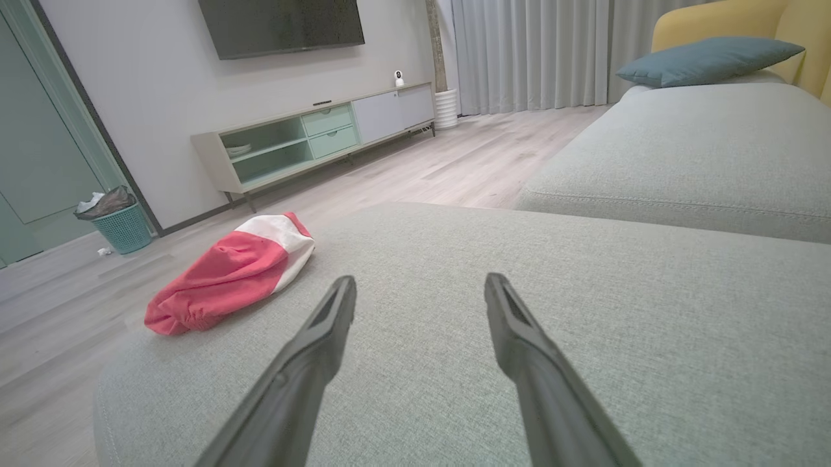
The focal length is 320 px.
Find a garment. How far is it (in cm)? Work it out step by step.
Pixel: (233, 272)
Opposite edges: (153, 331), (304, 228)
Apparent span = sqrt((304 - 153)^2 + (331 - 228)^2) = 183 px
True span ≈ 19.1 cm
Distance = focal length * true span / apparent span = 320 * 19.1 / 183 = 33.4 cm
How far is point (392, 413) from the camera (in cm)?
19.6
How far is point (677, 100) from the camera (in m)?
0.890
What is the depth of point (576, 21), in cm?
289.6
